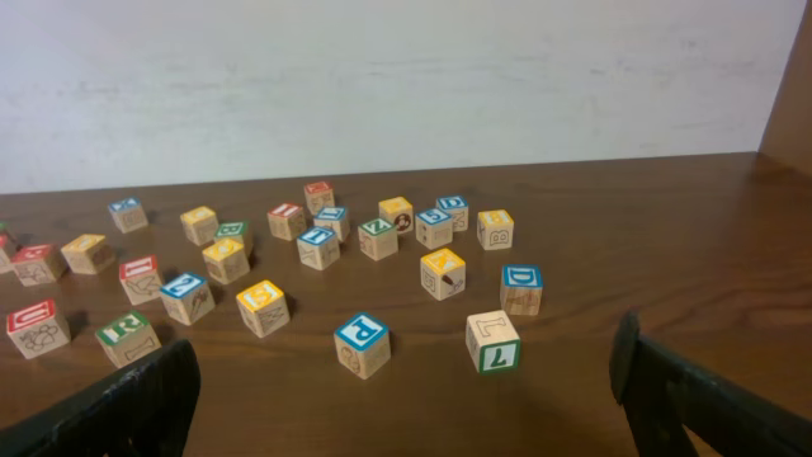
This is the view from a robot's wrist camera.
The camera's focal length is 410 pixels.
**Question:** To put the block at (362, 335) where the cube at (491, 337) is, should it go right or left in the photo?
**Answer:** right

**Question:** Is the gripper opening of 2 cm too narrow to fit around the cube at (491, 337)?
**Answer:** yes

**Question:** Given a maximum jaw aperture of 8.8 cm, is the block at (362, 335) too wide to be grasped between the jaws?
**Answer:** no

